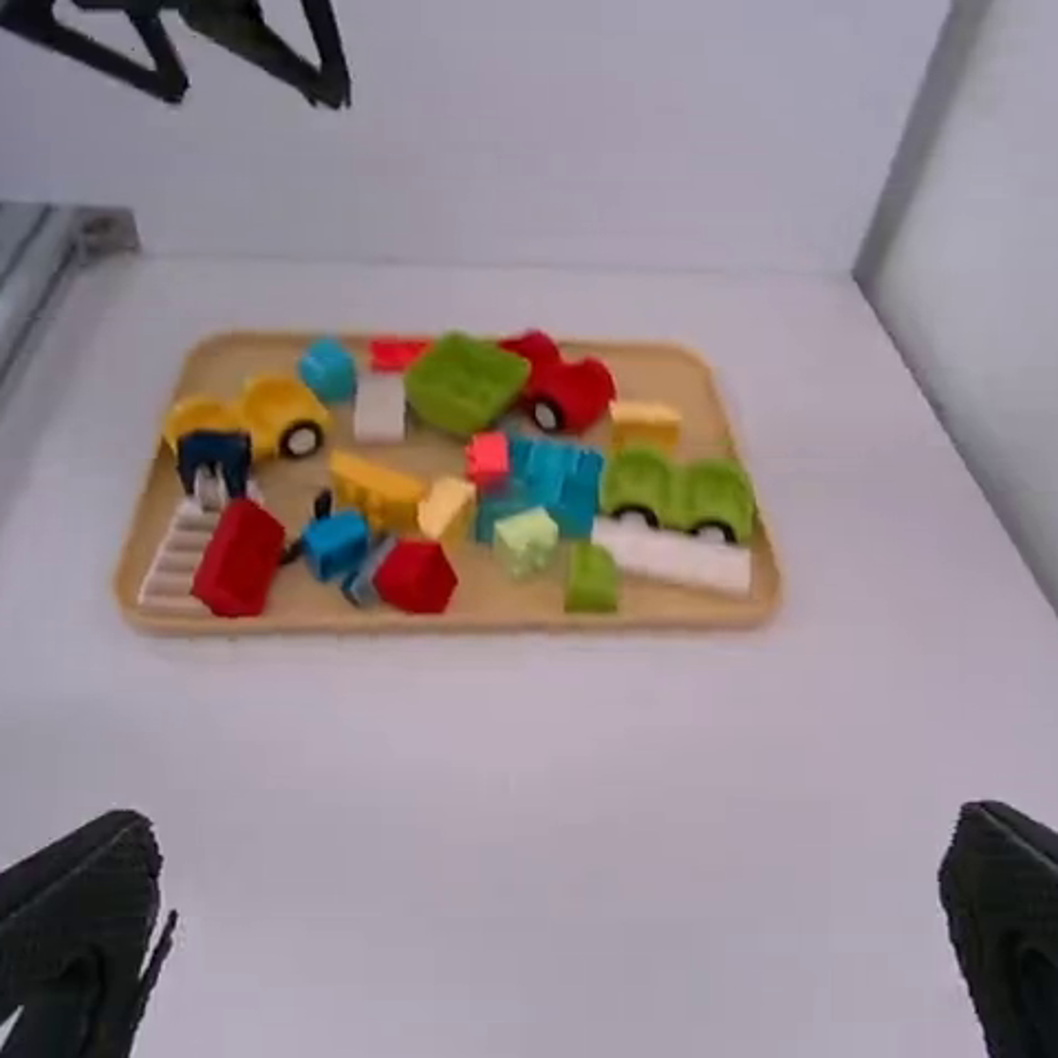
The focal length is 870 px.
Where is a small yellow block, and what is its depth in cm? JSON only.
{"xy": [640, 424], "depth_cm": 57.2}
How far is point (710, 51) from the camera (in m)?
0.635
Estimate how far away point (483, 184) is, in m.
0.692
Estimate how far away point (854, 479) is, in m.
0.600
